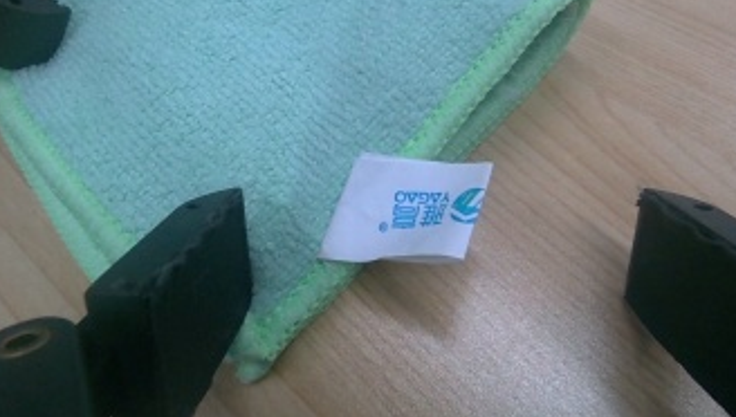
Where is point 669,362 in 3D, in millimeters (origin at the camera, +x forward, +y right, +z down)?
(92, 59, 30)

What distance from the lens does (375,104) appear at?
0.097 metres

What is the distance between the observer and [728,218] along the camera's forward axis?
0.072 meters

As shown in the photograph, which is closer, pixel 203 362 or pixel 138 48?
pixel 203 362

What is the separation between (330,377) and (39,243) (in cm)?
7.7

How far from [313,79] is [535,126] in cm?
5.7

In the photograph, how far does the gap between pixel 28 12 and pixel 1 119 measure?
2.8 centimetres

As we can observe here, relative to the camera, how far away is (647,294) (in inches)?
3.22

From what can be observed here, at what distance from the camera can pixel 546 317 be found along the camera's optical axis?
99mm

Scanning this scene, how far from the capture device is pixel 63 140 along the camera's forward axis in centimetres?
11.3

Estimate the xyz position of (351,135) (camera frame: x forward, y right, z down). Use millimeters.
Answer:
(97, -3, -15)

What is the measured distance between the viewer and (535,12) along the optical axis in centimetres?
9.3

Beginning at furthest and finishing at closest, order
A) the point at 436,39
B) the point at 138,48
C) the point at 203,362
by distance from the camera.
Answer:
1. the point at 138,48
2. the point at 436,39
3. the point at 203,362

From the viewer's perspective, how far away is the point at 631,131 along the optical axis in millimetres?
117

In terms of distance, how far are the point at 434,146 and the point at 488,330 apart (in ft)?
0.128

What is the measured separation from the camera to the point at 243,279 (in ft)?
0.290

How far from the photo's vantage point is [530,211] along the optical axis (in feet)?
0.361

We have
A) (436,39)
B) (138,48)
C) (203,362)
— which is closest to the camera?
(203,362)

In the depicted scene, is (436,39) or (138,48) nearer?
(436,39)

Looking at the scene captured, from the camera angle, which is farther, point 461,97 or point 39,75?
point 39,75

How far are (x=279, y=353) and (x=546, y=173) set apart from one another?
0.236ft

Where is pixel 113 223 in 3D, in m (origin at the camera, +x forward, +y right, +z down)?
(0.102, -0.052, 0.003)

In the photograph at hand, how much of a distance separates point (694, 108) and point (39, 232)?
0.163 metres
